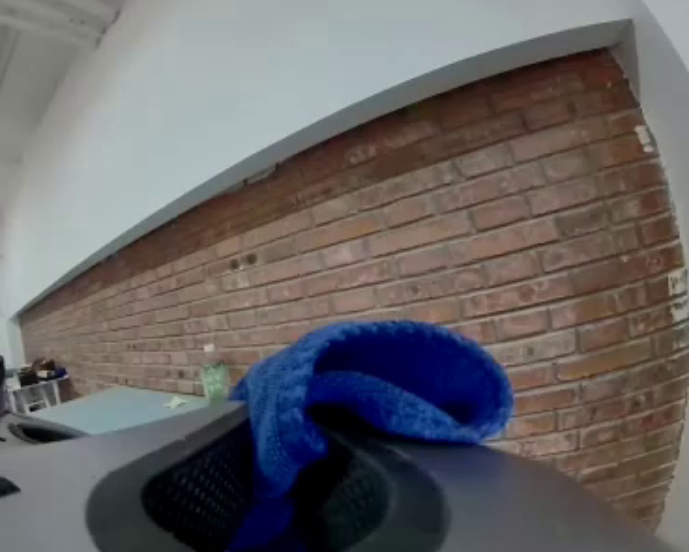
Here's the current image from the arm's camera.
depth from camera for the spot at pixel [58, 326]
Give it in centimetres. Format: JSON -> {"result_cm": 146.1}
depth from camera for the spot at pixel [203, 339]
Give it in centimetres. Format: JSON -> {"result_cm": 90.1}
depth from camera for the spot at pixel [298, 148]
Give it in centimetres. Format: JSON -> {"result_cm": 67.1}
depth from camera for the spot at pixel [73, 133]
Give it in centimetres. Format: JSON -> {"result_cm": 102.7}
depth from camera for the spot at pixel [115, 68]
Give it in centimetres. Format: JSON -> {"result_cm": 86.8}
